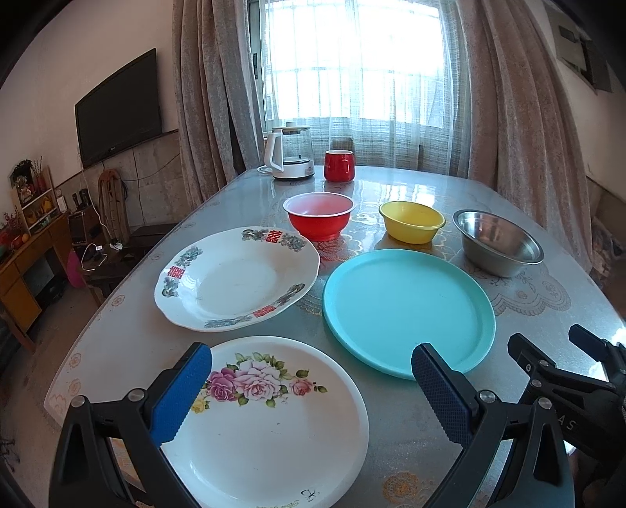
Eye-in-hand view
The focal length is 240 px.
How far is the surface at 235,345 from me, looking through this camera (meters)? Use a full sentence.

The camera sees the surface at 235,345 at a depth of 0.189 m.

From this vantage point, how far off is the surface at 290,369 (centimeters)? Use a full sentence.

Looking through the camera, the surface at 290,369 is about 19.0 cm away.

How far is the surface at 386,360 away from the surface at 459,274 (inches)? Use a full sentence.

Going straight from the surface at 386,360 to the surface at 459,274 covers 7.0 in.

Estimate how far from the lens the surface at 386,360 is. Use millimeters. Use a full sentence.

The surface at 386,360 has a depth from the camera of 199 mm.

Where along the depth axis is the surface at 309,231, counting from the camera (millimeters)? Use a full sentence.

Looking through the camera, the surface at 309,231 is about 362 mm away.

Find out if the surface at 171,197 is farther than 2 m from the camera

No

